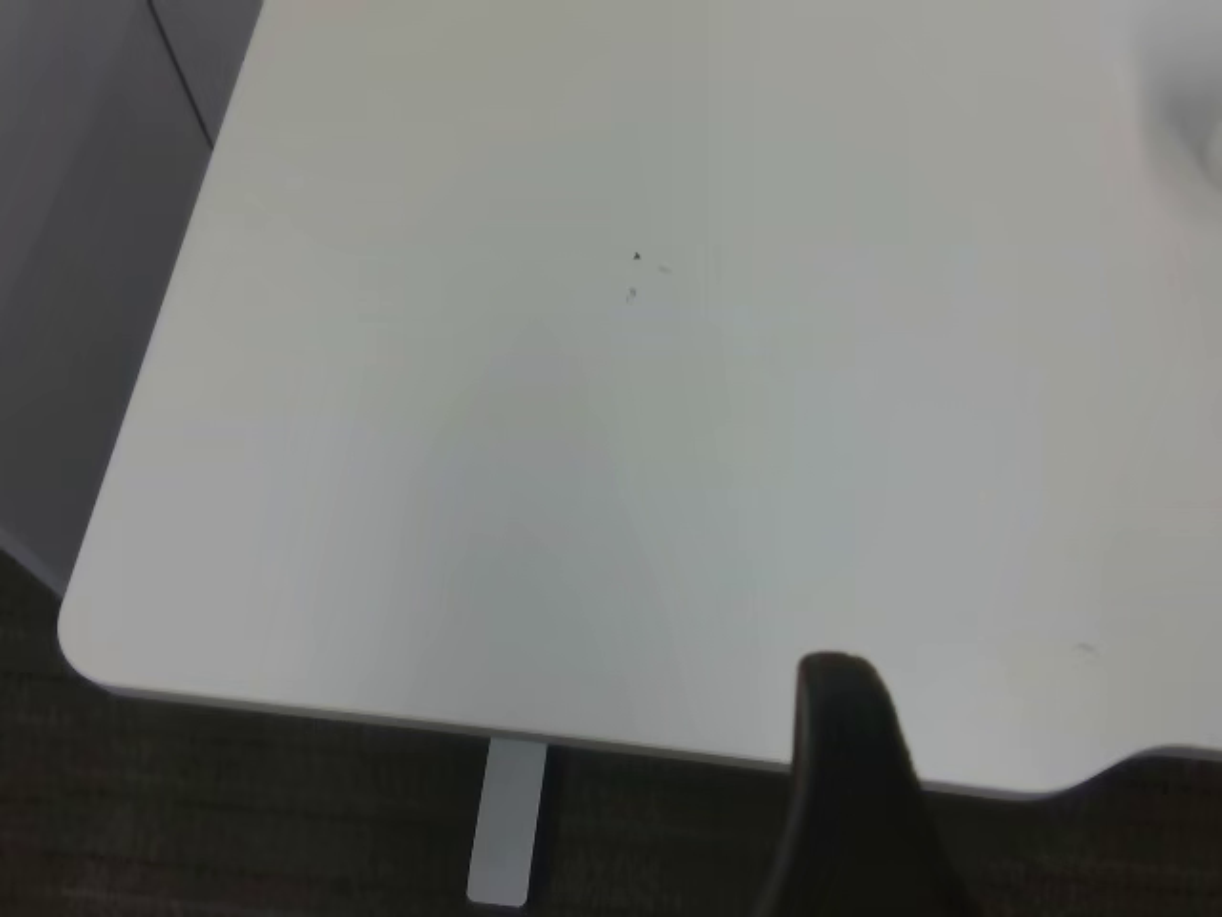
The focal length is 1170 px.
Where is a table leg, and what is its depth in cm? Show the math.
Position in the image: (503, 851)
Endpoints: (478, 819), (534, 827)
Size in pixels = √((534 − 478)² + (827 − 819)²) = 57 px
True size ≈ 6.7 cm
Depth = focal length × true size ÷ size in pixels = 1170 × 6.7 ÷ 57 = 137.5 cm
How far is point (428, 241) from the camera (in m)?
0.580
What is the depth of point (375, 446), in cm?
53.0
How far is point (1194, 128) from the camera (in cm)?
60.9
